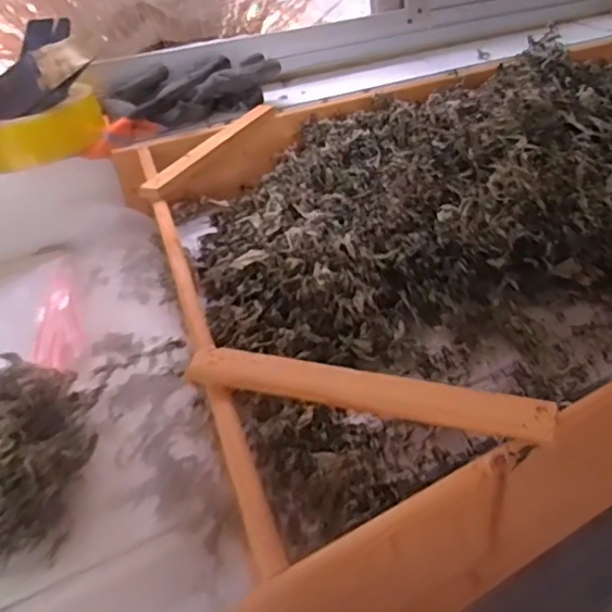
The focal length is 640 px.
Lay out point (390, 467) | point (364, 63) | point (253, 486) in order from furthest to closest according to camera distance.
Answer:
1. point (364, 63)
2. point (390, 467)
3. point (253, 486)

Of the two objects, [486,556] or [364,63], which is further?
[364,63]

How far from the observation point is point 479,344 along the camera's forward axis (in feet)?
1.563

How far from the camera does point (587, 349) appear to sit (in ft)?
1.461

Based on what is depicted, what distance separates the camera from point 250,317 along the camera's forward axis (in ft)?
1.683

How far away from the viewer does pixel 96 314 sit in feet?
2.007

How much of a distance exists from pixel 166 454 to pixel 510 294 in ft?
0.882

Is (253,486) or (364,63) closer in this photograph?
(253,486)

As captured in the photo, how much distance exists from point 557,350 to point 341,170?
0.285 metres

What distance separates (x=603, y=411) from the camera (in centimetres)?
32.9

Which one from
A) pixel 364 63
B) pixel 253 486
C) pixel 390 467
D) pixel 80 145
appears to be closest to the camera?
pixel 253 486

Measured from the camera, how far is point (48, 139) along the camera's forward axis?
669mm

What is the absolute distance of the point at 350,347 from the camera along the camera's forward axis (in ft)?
1.576

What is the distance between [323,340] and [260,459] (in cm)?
9.3

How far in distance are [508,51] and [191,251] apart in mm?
473

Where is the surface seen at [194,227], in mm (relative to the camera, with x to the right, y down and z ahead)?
(-106, -82, 671)

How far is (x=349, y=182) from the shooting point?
622 mm

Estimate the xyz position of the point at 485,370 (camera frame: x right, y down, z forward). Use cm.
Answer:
(12.9, 4.5, 46.2)

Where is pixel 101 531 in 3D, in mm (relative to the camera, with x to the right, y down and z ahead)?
(-108, 119, 446)

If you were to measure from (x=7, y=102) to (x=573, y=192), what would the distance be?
1.829ft

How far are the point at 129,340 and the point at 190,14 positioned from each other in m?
0.408

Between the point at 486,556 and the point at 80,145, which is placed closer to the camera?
the point at 486,556

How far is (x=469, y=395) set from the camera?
1.072 ft
